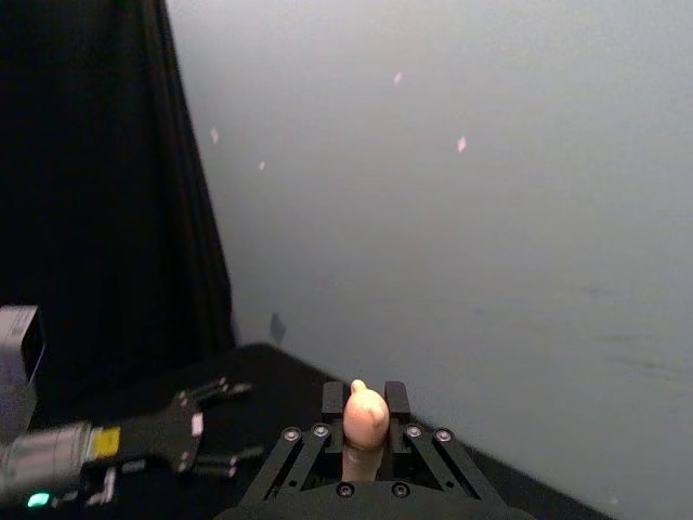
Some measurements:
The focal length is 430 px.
1. How long would a straight line from the spot at pixel <531, 477> to the spot at pixel <379, 147> be (m)? Return JSON.
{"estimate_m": 0.412}
2. checking depth order, the spot at pixel <531, 477> or the spot at pixel <379, 147> nearer the camera? Return JSON.
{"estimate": "spot at pixel <531, 477>"}
3. So how far away from us is the spot at pixel <674, 24> in this picture (m)? Return JSON.
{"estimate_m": 0.289}
4. Estimate how far from the lens the spot at pixel <64, 90> is. In m, please. Return JSON.
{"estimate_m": 0.839}
5. Report the depth value at the spot at pixel <197, 393>. In m, please. Return JSON.
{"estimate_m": 0.424}
6. From the spot at pixel <197, 393>, how far is the spot at pixel <674, 24> (m)? Return JSON.
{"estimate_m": 0.492}
